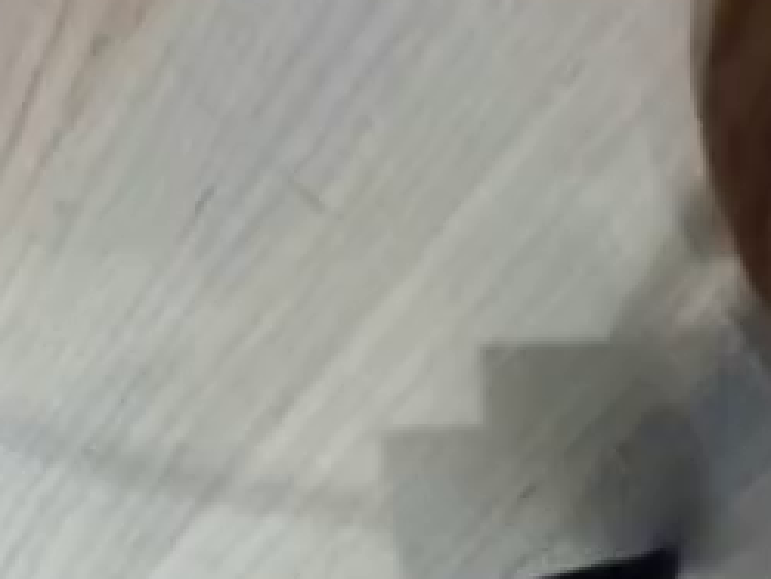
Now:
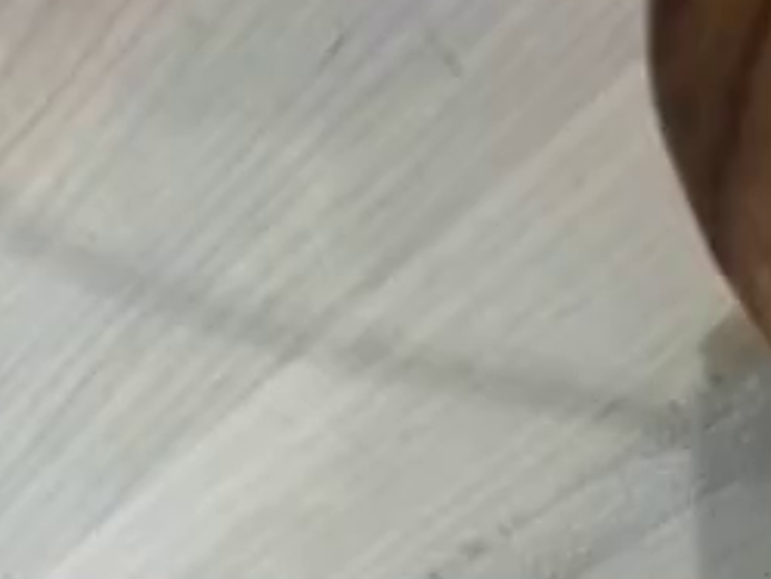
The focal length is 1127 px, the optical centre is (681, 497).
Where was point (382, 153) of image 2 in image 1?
[262, 294]
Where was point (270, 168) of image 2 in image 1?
[157, 327]
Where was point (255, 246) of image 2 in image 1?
[155, 402]
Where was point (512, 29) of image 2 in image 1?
[366, 160]
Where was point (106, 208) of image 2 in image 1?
[3, 391]
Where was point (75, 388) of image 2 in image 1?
[1, 568]
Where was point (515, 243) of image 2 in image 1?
[406, 356]
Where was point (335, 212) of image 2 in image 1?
[227, 356]
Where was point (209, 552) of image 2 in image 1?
out of view
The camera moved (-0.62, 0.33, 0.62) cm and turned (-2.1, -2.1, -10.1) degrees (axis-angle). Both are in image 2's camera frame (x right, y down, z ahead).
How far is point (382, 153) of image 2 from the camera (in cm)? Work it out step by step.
In image 1: (262, 294)
Lens distortion: small
With the camera's turn undone = (262, 294) rotated by (2.1, 2.1, 10.1) degrees = (350, 187)
Disparity in y = 187 − 153 = 34 px
Pixels from centre = 187 − 497 = -310 px
Depth = (focal length × move down − pixels from centre × move ahead) ÷ disparity = (1127 × 0.33 − (-310) × 0.62) ÷ 34 = (371.91 − (-192.2)) ÷ 34 = 564.11 ÷ 34 = 16.6 cm
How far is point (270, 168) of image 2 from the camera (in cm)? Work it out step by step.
In image 1: (157, 327)
Lens distortion: small
With the camera's turn undone = (157, 327) rotated by (2.1, 2.1, 10.1) degrees = (243, 202)
Disparity in y = 202 − 168 = 34 px
Pixels from centre = 202 − 497 = -295 px
Depth = (focal length × move down − pixels from centre × move ahead) ÷ disparity = (1127 × 0.33 − (-295) × 0.62) ÷ 34 = (371.91 − (-182.9)) ÷ 34 = 554.81 ÷ 34 = 16.3 cm
